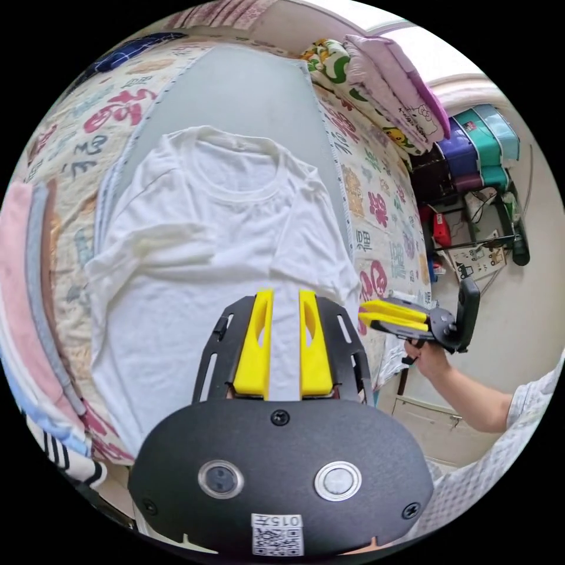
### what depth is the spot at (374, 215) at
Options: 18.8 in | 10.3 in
18.8 in

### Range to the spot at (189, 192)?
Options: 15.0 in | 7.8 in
7.8 in

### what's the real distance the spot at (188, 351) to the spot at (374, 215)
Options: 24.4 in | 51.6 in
24.4 in

